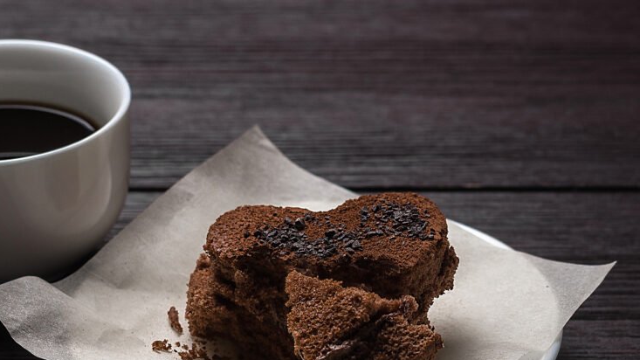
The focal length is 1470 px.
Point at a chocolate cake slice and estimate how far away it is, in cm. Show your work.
Pixel: (314, 250)
Edge pixels: (189, 295), (446, 231)
Size in pixels = √((446 - 189)² + (295 - 231)²) = 265 px
Physical size ≈ 8.2 cm
Depth = focal length × physical size / size in pixels = 1470 × 8.2 / 265 = 45.5 cm
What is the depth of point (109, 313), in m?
0.470
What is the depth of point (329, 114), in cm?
62.0
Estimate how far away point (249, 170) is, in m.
0.527
